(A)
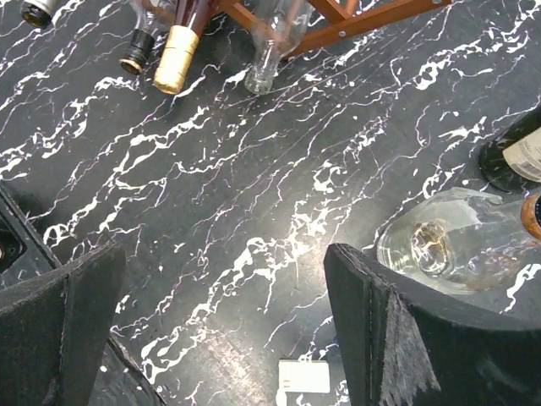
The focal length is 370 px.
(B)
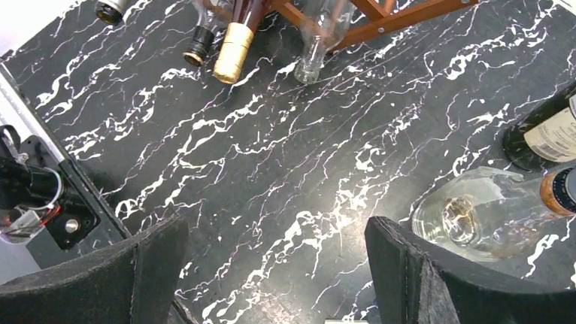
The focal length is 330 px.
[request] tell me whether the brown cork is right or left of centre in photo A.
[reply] right
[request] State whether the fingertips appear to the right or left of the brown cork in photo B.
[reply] left
